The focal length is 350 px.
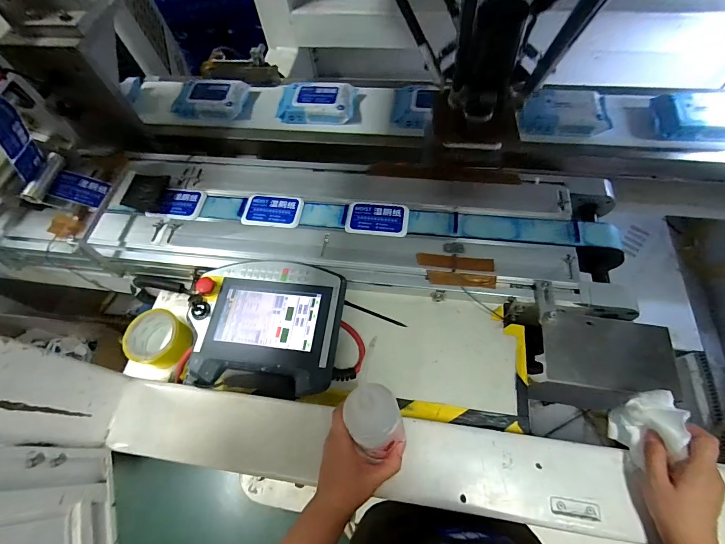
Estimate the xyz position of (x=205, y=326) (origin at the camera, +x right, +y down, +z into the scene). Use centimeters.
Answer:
(-24.4, 8.5, 55.1)

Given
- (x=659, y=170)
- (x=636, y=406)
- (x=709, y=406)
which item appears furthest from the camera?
(x=659, y=170)

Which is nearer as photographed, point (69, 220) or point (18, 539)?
point (18, 539)

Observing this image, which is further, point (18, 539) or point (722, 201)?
point (722, 201)

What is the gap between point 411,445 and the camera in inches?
18.45

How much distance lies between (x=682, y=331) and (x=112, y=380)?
1.355m

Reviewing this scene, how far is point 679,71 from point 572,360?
4.372 ft

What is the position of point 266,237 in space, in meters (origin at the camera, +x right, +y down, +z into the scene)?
(-0.173, -0.062, 0.643)

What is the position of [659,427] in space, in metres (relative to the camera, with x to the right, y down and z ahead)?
(0.345, 0.180, 0.412)

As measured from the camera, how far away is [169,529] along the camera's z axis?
3.695ft

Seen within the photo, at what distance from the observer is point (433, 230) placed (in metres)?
0.626

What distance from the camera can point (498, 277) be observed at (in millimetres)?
588

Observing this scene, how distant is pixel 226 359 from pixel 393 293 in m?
0.281

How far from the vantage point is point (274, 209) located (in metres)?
0.667

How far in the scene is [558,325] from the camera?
1.691ft

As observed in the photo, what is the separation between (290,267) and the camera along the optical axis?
0.576 metres

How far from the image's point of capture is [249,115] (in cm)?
83.8

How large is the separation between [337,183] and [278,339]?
33.3cm

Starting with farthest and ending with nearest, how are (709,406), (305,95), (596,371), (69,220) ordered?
(709,406)
(305,95)
(69,220)
(596,371)

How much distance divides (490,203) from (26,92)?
2.634ft

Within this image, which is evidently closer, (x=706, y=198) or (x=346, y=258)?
(x=346, y=258)

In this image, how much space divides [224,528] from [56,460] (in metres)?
0.982

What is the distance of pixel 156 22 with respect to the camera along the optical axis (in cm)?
141.2
